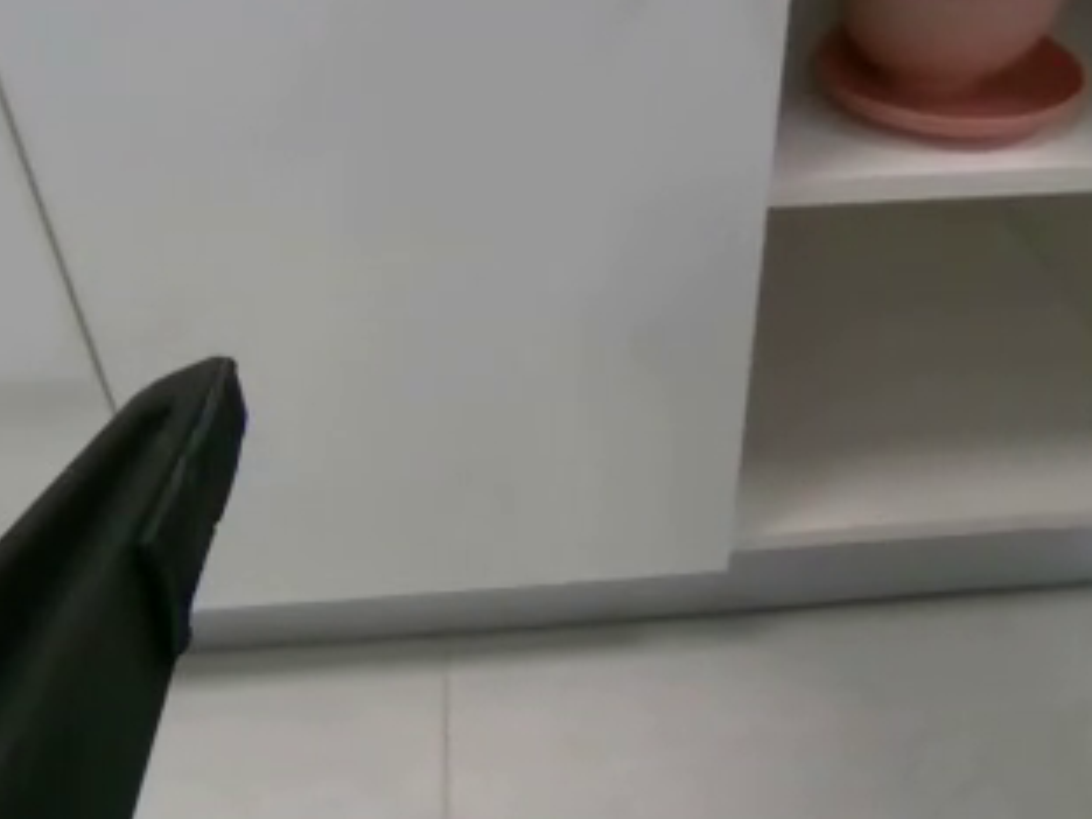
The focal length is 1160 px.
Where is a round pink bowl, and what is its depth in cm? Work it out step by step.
Pixel: (950, 29)
Edges: (841, 8), (1058, 8)
Apparent size = 1058 − 841 = 217 px
Actual size ≈ 12.7 cm
Depth = focal length × actual size / apparent size = 1160 × 12.7 / 217 = 67.9 cm
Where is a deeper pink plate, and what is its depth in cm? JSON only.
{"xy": [992, 113], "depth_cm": 68.6}
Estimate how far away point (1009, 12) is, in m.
0.675
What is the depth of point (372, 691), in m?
0.871
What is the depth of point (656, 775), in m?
0.828
